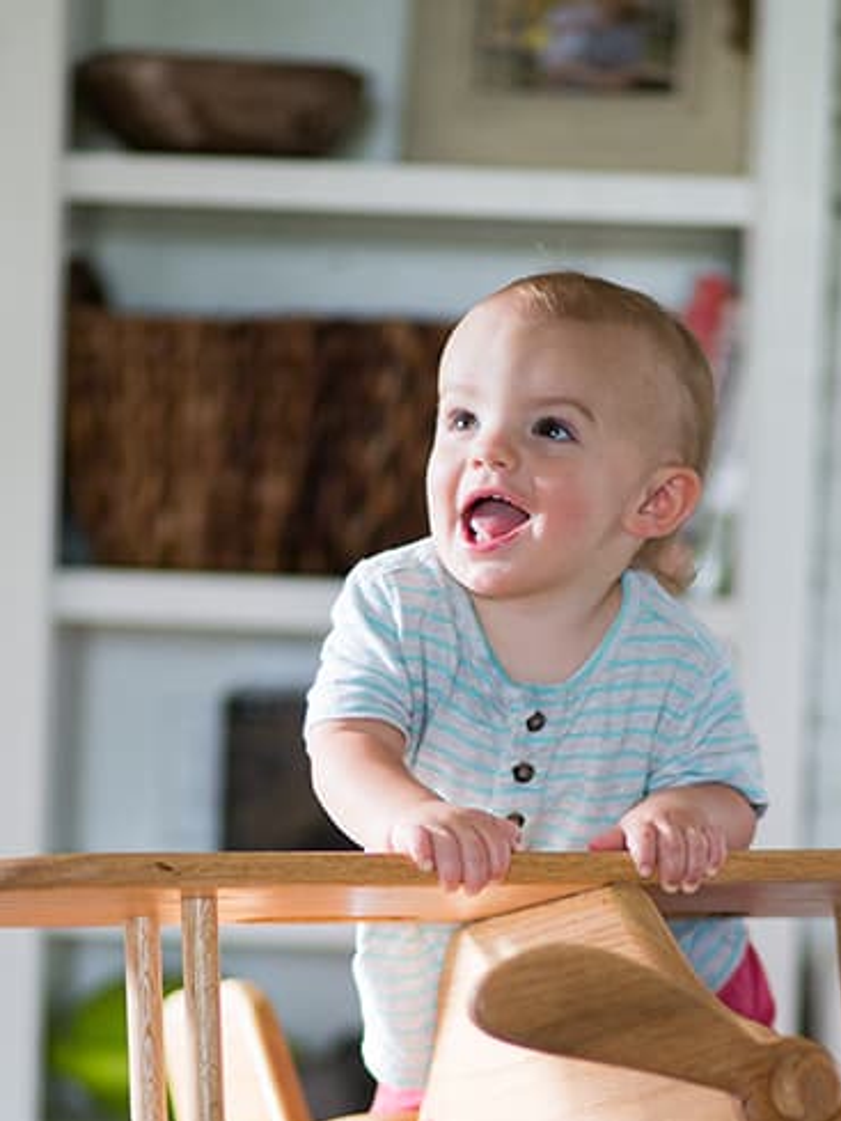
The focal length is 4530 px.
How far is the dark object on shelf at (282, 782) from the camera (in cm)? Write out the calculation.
Endpoints: (286, 690), (286, 851)
Physical size ≈ 18.9 cm
Size in the image = 851 - 690 = 161 px
Distance from the camera = focal length · physical size / size in the image = 4530 · 18.9 / 161 = 531.8 cm
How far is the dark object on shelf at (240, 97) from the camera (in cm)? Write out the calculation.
Endpoints: (73, 97), (369, 112)
Physical size ≈ 33.0 cm
Size in the image = √((369 - 73)² + (112 - 97)²) = 296 px
Distance from the camera = focal length · physical size / size in the image = 4530 · 33.0 / 296 = 505.0 cm
